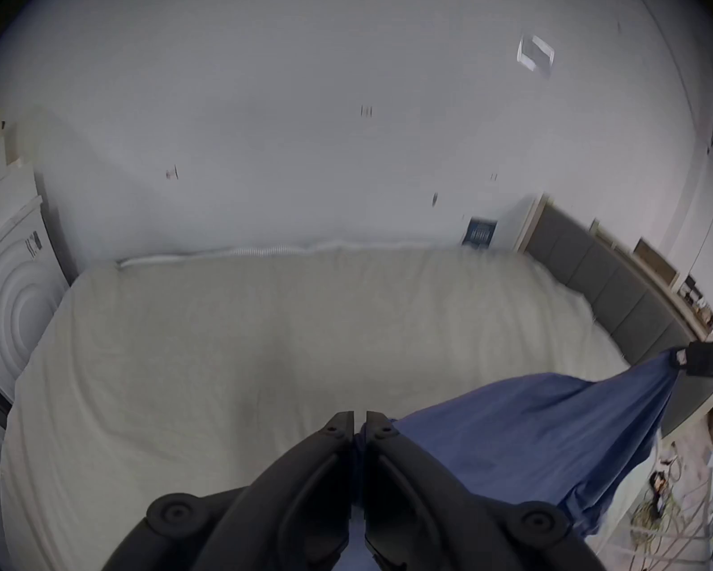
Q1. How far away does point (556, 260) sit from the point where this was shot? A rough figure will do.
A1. Depth: 93 centimeters.

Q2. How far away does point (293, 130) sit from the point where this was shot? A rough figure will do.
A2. Depth: 71 centimeters.

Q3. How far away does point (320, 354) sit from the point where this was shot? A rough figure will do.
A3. Depth: 50 centimeters.

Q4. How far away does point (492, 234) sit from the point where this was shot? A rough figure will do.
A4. Depth: 115 centimeters.

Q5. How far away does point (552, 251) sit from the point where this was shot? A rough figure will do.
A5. Depth: 95 centimeters.

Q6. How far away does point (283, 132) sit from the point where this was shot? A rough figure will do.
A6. Depth: 70 centimeters.

